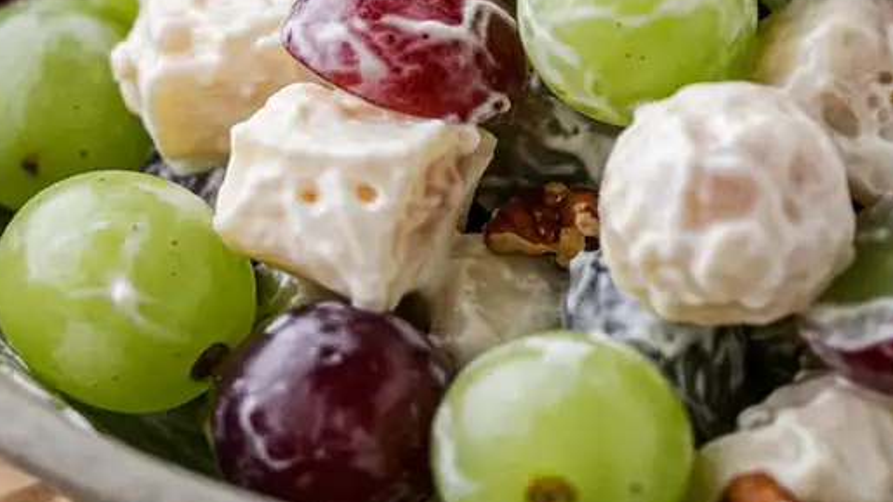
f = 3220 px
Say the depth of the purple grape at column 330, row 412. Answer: Somewhere near 27.0 centimeters.
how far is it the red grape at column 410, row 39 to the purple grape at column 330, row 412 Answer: Just about 3.4 centimeters.
